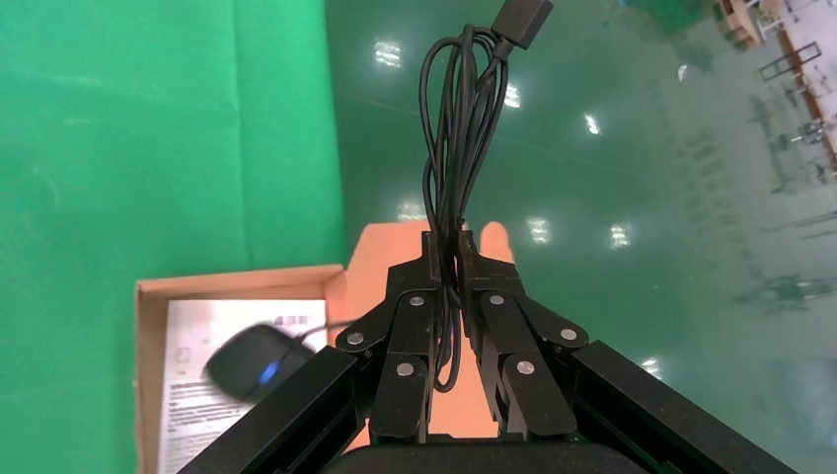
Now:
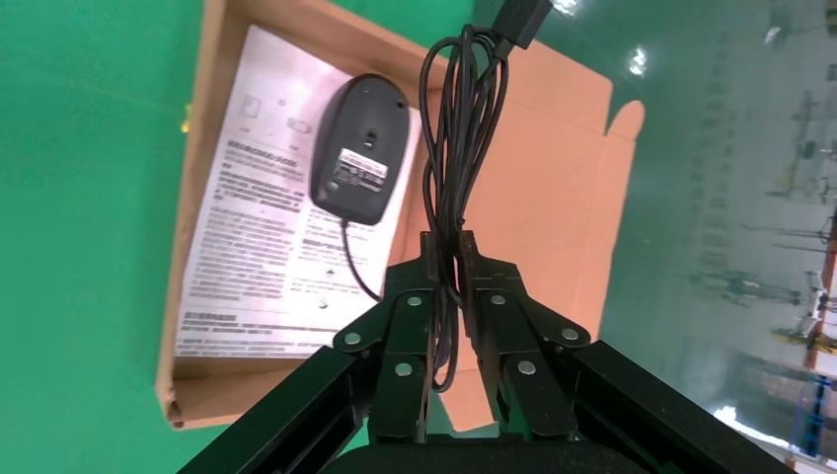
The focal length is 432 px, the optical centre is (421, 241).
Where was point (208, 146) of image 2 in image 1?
[156, 396]
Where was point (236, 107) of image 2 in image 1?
[171, 359]
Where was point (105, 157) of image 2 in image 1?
[81, 433]
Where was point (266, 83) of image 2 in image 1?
[191, 334]
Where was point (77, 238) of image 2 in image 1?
out of view
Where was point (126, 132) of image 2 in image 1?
[95, 409]
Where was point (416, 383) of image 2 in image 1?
on the gripper
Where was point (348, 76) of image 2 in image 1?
[256, 300]
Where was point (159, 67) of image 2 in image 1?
[111, 355]
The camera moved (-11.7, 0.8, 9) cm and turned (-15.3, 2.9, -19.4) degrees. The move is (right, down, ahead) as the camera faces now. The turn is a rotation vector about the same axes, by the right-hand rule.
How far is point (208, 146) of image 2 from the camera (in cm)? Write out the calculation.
In image 1: (156, 396)
Lens distortion: small
With the camera's turn undone = (156, 396) rotated by (15.3, -2.9, 19.4) degrees = (116, 181)
Parallax in x = 116 - 208 = -92 px
Pixels from centre = 116 - 421 = -305 px
Depth = (focal length × move right - pixels from centre × move ahead) / parallax = (432 × (-11.7) - (-305) × 9) / (-92) = (-5054.4 - (-2745)) / (-92) = -2309.4 / (-92) = 25.1 cm
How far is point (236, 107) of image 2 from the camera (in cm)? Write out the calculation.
In image 1: (171, 359)
Lens distortion: small
With the camera's turn undone = (171, 359) rotated by (15.3, -2.9, 19.4) degrees = (138, 150)
Parallax in x = 138 - 236 = -98 px
Pixels from centre = 138 - 421 = -283 px
Depth = (focal length × move right - pixels from centre × move ahead) / parallax = (432 × (-11.7) - (-283) × 9) / (-98) = (-5054.4 - (-2547)) / (-98) = -2507.4 / (-98) = 25.6 cm
